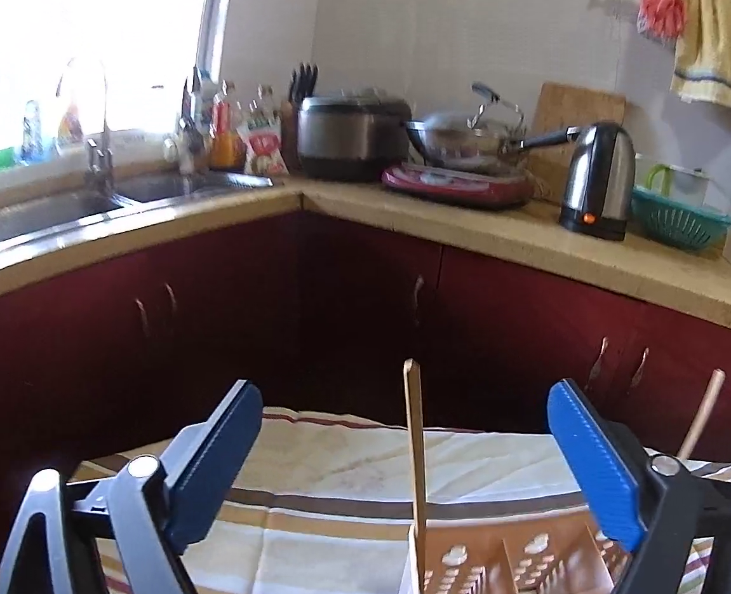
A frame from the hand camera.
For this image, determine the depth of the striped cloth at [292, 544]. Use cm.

About 30.6 cm.

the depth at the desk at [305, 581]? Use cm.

Depth: 27.2 cm.

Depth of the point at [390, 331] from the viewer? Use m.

Approximately 0.825 m.

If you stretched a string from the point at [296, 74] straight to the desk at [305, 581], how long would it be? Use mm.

1226 mm

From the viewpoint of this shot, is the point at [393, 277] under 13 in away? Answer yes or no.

No.

